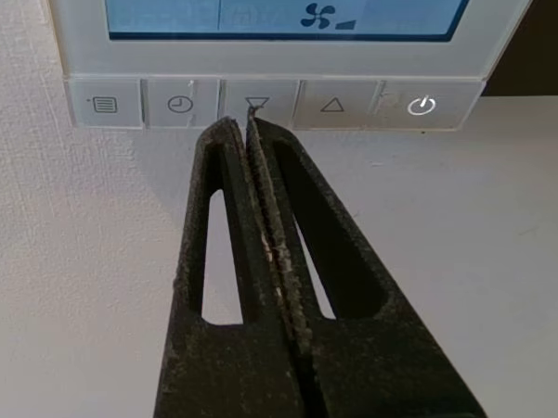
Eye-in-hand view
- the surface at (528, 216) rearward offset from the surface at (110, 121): 9.1 cm
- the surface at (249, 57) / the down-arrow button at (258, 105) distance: 1.1 cm
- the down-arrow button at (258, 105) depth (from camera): 12.6 cm
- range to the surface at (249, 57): 11.9 cm
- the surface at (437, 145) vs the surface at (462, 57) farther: the surface at (437, 145)
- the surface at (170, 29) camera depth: 11.1 cm
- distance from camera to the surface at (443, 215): 21.2 cm
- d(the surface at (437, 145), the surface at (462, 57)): 5.9 cm
